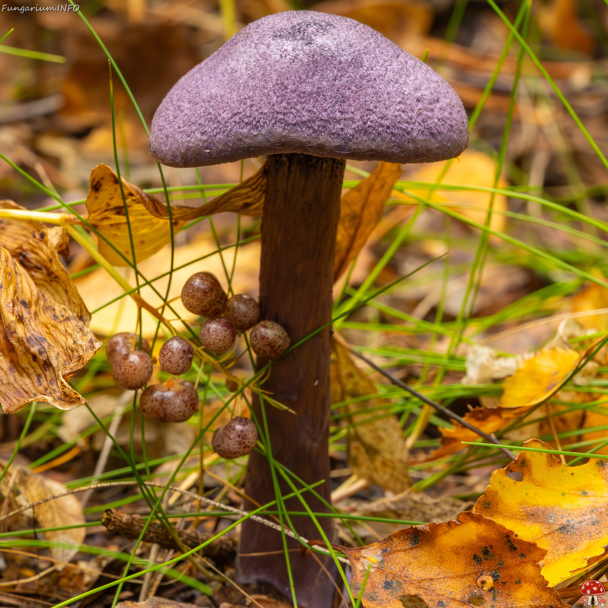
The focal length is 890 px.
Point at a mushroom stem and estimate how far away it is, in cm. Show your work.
Location: (297, 369)
Edges: (288, 594), (303, 154)
Apparent size = √((303 - 288)² + (594 - 154)²) = 440 px
True size ≈ 9.3 cm
Depth = focal length · true size / apparent size = 890 · 9.3 / 440 = 18.8 cm
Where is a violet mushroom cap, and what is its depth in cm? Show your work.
Location: (309, 98)
Edges: (161, 102), (458, 98)
Apparent size = √((458 - 161)² + (102 - 98)²) = 297 px
True size ≈ 5.3 cm
Depth = focal length · true size / apparent size = 890 · 5.3 / 297 = 15.9 cm
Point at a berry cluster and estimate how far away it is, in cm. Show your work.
Location: (182, 356)
Edges: (142, 413), (255, 301)
Apparent size = √((255 - 142)² + (413 - 301)²) = 159 px
True size ≈ 3.1 cm
Depth = focal length · true size / apparent size = 890 · 3.1 / 159 = 17.4 cm
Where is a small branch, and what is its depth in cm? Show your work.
Location: (430, 402)
Edges: (341, 341), (514, 455)
Apparent size = √((514 - 341)² + (455 - 341)²) = 207 px
True size ≈ 4.7 cm
Depth = focal length · true size / apparent size = 890 · 4.7 / 207 = 20.2 cm
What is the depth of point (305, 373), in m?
0.189
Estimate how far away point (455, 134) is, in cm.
16.6
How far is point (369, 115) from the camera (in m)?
0.155
